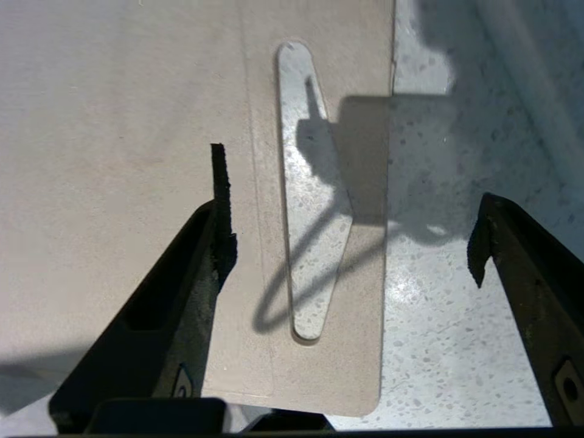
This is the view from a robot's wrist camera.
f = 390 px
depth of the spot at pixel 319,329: 0.205 m
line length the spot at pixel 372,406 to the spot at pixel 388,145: 0.151 m
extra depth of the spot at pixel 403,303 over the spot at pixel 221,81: 0.026 m
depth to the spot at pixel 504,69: 0.146 m
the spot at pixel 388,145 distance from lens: 0.166 m
